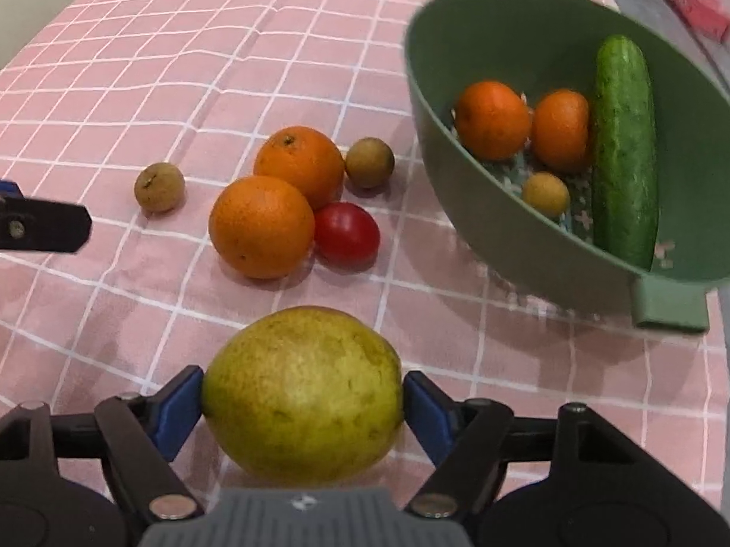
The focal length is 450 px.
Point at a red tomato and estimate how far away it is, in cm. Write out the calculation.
Position in the image: (348, 234)
Edge pixels: (347, 202), (347, 271)
Size in pixels = 271 - 202 = 69 px
Actual size: about 3.1 cm
Distance from the camera = focal length * actual size / size in pixels = 450 * 3.1 / 69 = 20.2 cm
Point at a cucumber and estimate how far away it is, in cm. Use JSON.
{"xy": [624, 146], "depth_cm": 16.7}
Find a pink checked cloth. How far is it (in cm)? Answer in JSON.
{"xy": [74, 111], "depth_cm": 29.5}
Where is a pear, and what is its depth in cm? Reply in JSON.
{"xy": [303, 402], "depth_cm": 10.8}
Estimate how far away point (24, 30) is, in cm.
40.7
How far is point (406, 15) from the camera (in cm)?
31.6
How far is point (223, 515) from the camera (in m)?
0.054
